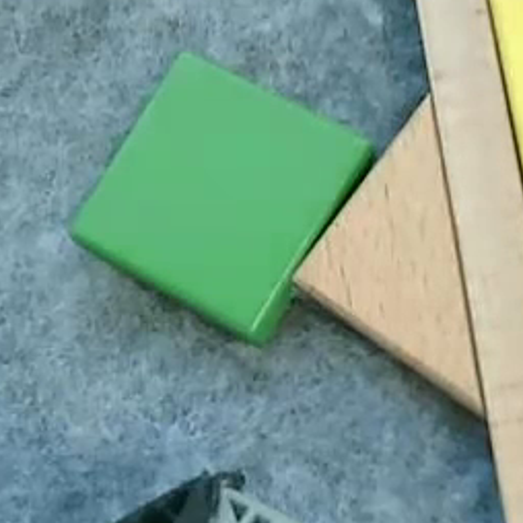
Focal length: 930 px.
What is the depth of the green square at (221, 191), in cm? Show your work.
True size ~ 3.5 cm
Edge pixels: (165, 291), (276, 94)
Size in the image = sqrt((276 - 165)**2 + (291 - 94)**2) = 226 px
Distance from the camera = focal length * true size / size in the image = 930 * 3.5 / 226 = 14.4 cm
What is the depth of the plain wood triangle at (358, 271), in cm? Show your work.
True size ~ 2.4 cm
Edge pixels: (297, 282), (458, 254)
Size in the image = sqrt((458 - 297)**2 + (282 - 254)**2) = 163 px
Distance from the camera = focal length * true size / size in the image = 930 * 2.4 / 163 = 13.7 cm
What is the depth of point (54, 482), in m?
0.156
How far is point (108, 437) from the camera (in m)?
0.155
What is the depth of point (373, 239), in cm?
13.9
